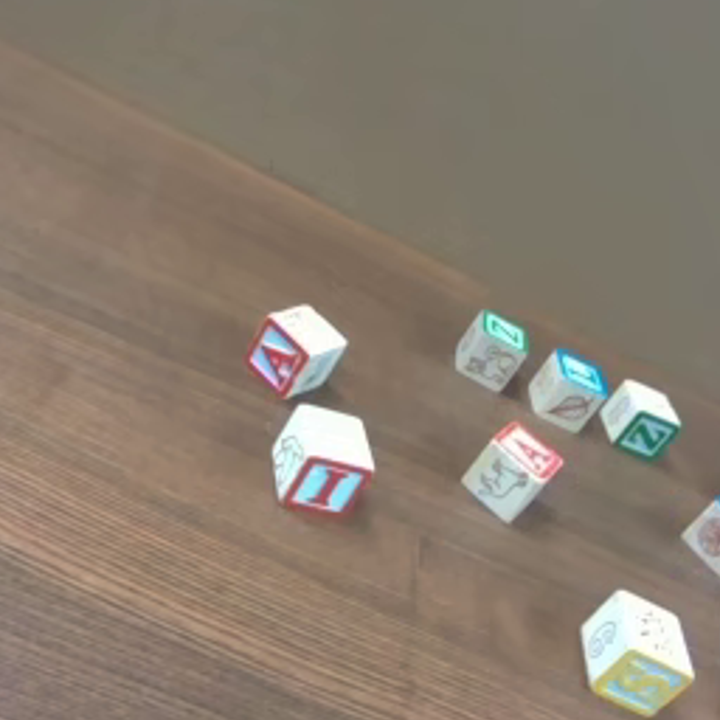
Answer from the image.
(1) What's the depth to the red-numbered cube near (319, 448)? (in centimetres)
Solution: 35.5
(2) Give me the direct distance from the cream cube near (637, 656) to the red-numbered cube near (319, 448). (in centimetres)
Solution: 14.4
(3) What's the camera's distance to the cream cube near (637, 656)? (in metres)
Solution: 0.346
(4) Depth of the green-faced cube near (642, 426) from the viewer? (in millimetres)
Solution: 527
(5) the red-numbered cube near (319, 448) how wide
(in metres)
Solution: 0.040
